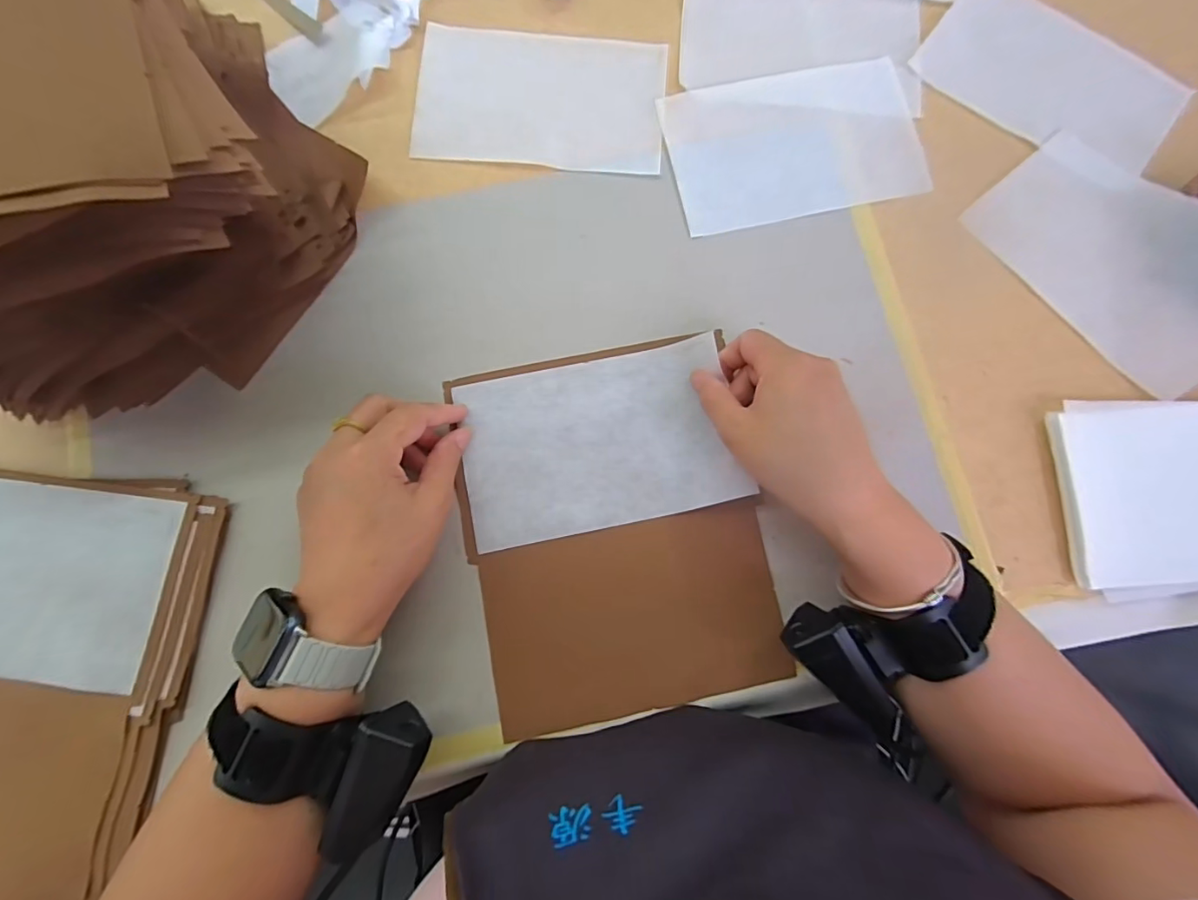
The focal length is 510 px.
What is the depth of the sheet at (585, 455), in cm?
32.9
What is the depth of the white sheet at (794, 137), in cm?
36.9
